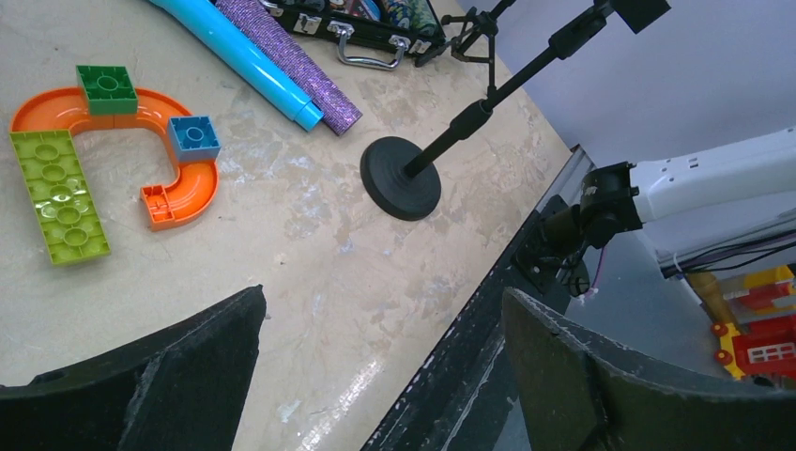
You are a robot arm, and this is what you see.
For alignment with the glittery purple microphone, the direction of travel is left.
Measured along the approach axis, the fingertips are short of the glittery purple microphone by 33.2cm.
